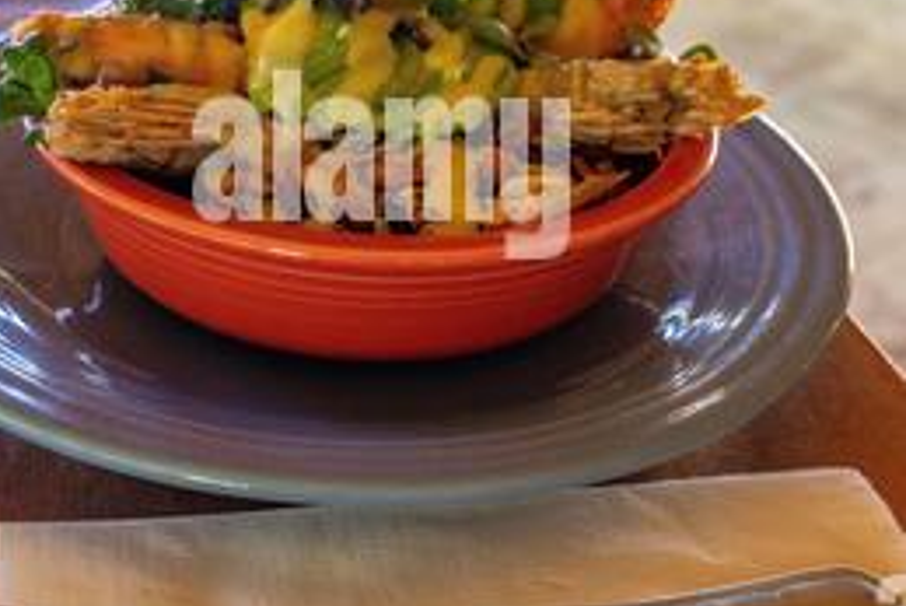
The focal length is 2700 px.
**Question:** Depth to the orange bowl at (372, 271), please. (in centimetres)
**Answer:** around 61.0 cm

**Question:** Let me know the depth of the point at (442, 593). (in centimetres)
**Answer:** around 59.1 cm

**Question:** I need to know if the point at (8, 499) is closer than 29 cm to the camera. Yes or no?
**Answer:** no

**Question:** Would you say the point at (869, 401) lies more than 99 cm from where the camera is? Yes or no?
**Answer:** no

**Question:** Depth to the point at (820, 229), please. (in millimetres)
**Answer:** around 685 mm

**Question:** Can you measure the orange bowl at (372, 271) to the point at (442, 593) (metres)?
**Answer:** around 0.074 m

